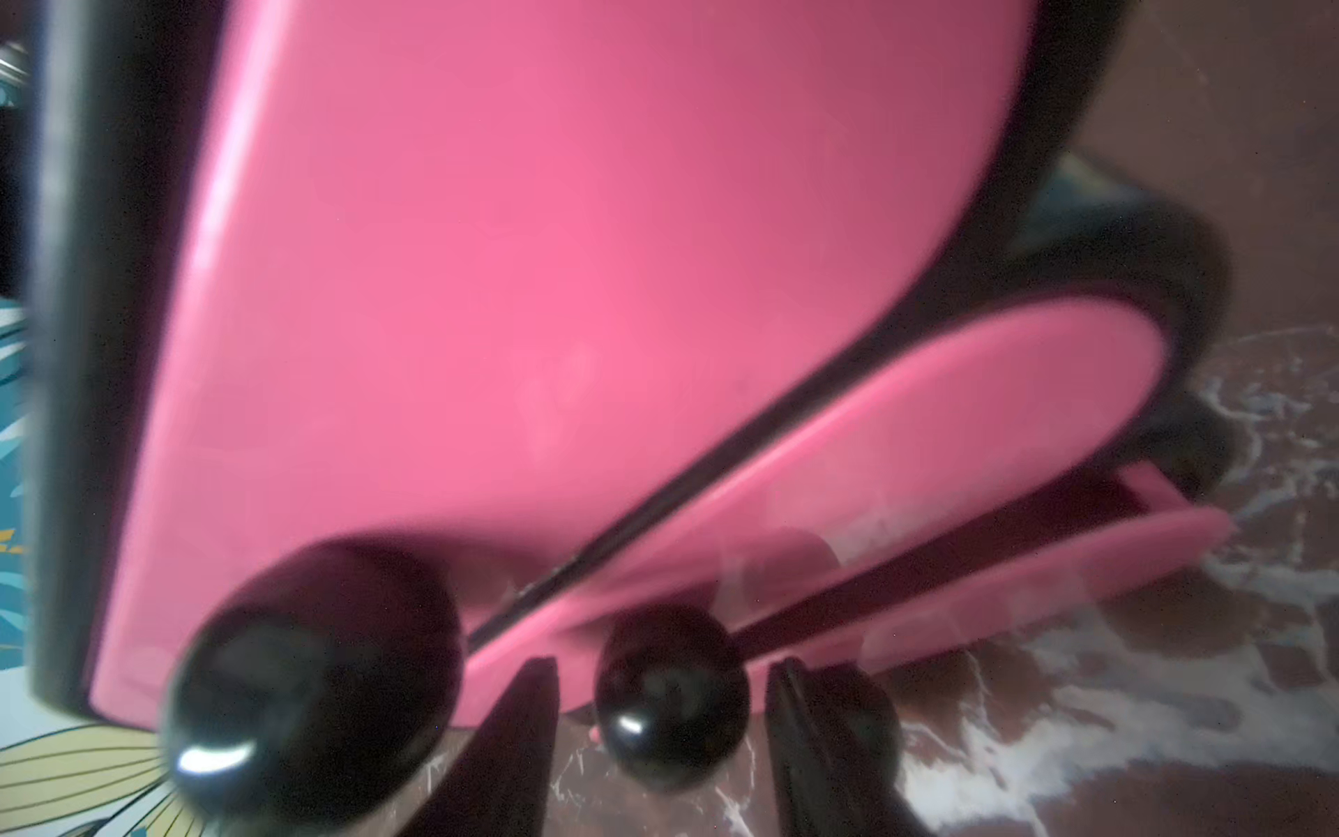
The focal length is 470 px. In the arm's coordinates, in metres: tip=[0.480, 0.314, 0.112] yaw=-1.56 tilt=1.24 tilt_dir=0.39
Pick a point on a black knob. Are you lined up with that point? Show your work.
Black knob: pixel (670, 700)
Where the gripper would land, going straight down: (660, 680)
Offset right in the image ≈ 0.009 m
Offset up in the image ≈ -0.005 m
Image right, in the arm's axes = (cos(yaw), sin(yaw)) = (cos(-1.56), sin(-1.56)) = (0.011, -1.000)
Image up, in the arm's axes = (-sin(yaw), cos(yaw)) = (1.000, 0.011)
Move = offset right × image right + offset up × image up = 0.009 × (0.011, -1.000) + (-0.005) × (1.000, 0.011) = (-0.005, -0.009) m
New position = tip + move = (0.480, 0.314) + (-0.005, -0.009) = (0.475, 0.305) m
Distance to move = √((-0.005)² + (-0.009)²) = 0.010 m
Lined up (within 0.02 m)? 0.010 < 0.02, so yes
